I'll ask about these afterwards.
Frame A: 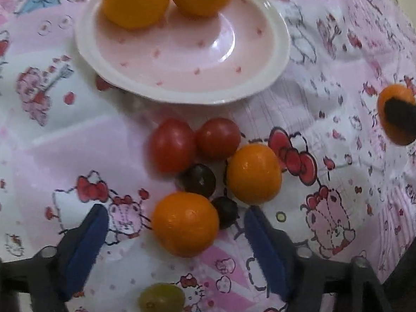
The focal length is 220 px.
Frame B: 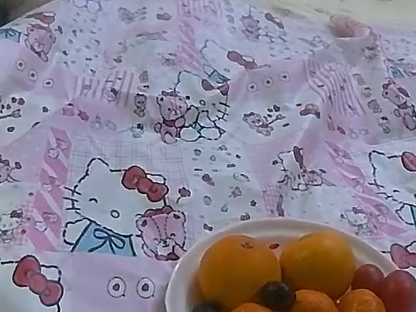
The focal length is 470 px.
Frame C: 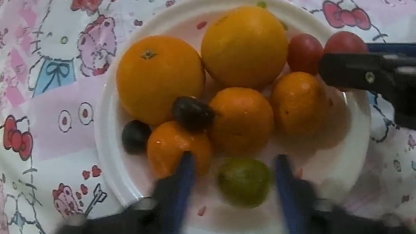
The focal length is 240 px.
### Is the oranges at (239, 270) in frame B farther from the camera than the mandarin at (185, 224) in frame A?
Yes

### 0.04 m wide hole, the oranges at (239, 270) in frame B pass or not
No

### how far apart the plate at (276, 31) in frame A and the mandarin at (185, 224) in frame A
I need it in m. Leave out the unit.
0.191

